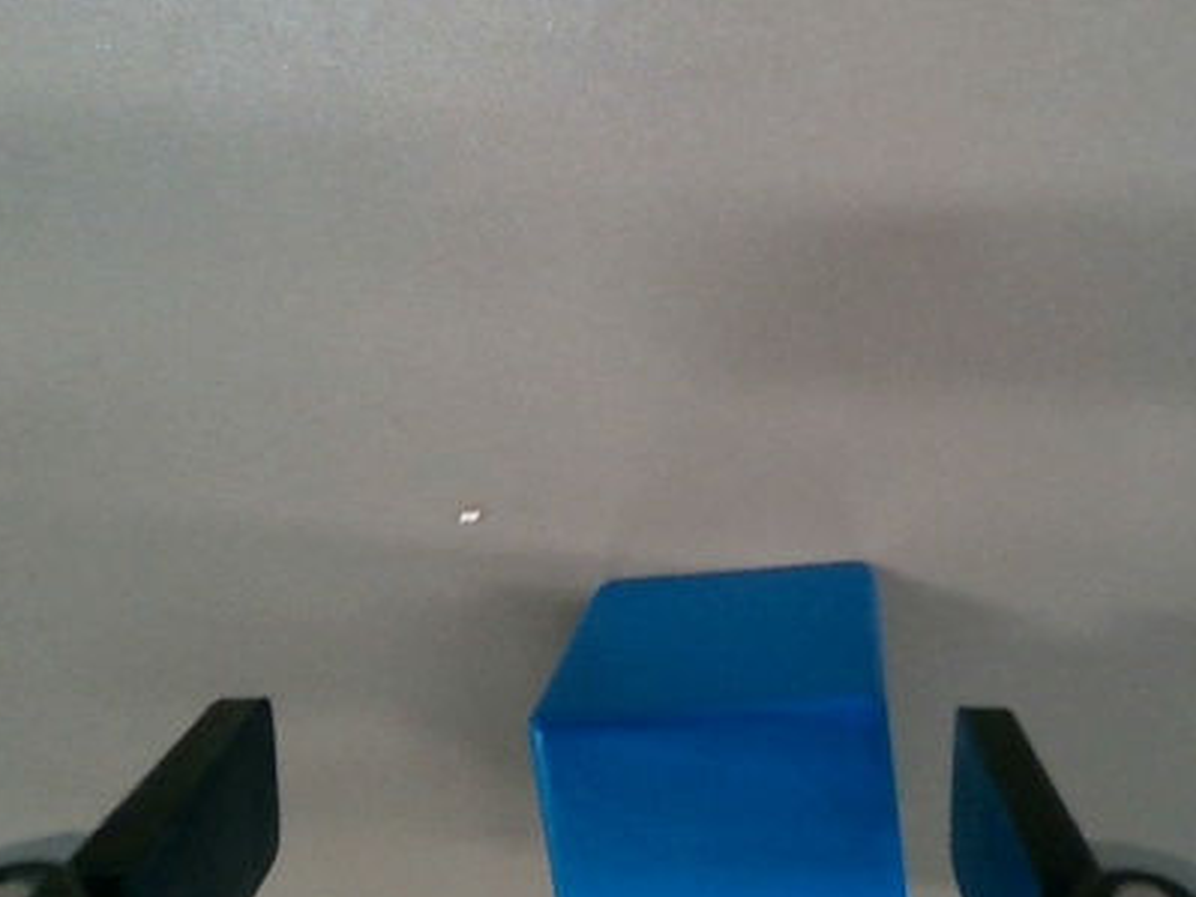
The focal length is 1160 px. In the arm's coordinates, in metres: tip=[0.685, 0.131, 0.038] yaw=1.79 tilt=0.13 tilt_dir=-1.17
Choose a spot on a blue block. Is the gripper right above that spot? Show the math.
Blue block: at (720, 820)
Where the gripper would land: (626, 736)
Error right in the image ≈ 0.014 m
Error up in the image ≈ -0.006 m
Image right, in the arm's axes = (cos(yaw), sin(yaw)) = (cos(1.79), sin(1.79)) = (-0.217, 0.976)
Image up, in the arm's axes = (-sin(yaw), cos(yaw)) = (-0.976, -0.217)
Move = error right * image right + error up * image up = 0.014 * (-0.217, 0.976) + (-0.006) * (-0.976, -0.217) = (0.003, 0.015) m
Target = tip + move = (0.685, 0.131) + (0.003, 0.015) = (0.688, 0.146) m
Length of the move = sqrt(0.003^2 + 0.015^2) = 0.015 m
Lined up (within 0.02 m)? 0.015 < 0.02, so yes
